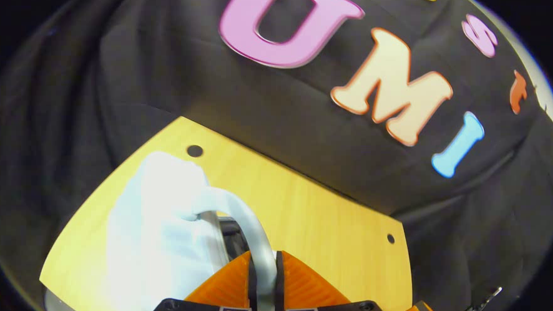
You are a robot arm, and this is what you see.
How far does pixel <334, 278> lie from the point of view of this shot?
Roughly 43.4 cm.

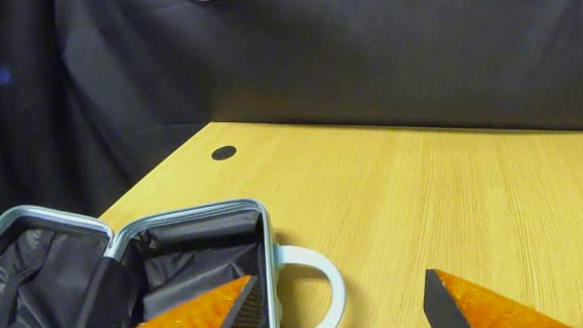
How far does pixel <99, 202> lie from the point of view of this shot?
Roughly 108.6 cm.

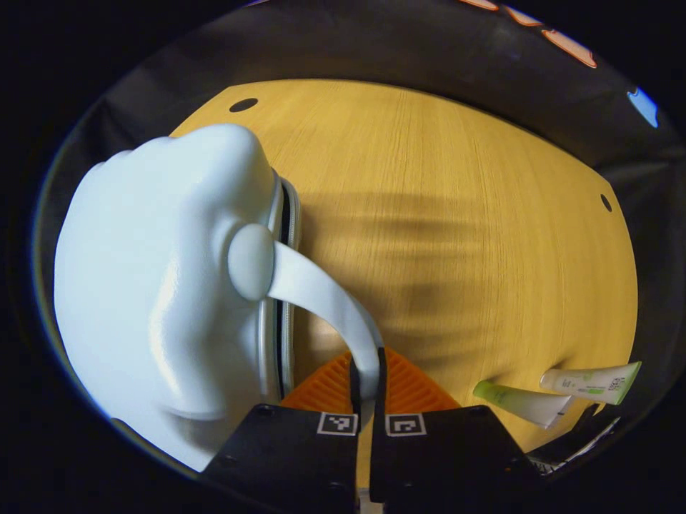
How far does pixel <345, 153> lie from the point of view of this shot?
Roughly 26.9 cm.

